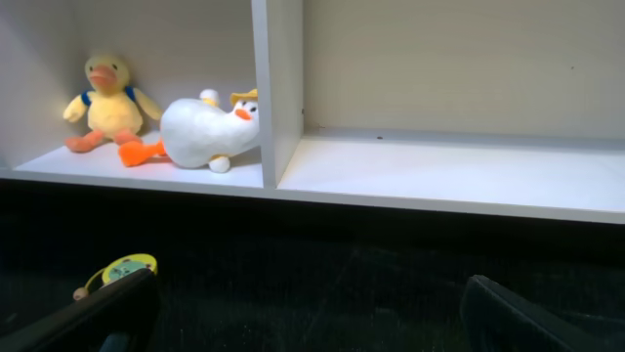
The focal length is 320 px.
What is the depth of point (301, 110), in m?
0.443
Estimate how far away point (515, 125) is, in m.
0.457
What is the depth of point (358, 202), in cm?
31.8
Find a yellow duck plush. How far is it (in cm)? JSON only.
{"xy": [111, 102], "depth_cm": 41.7}
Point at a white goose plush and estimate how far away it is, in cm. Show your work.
Pixel: (207, 135)
Edges: (188, 99), (189, 168)
Size in pixels = sqrt((189 - 188)^2 + (168 - 99)^2) = 69 px
Physical size ≈ 7.4 cm
Distance = focal length * physical size / size in pixels = 320 * 7.4 / 69 = 34.3 cm
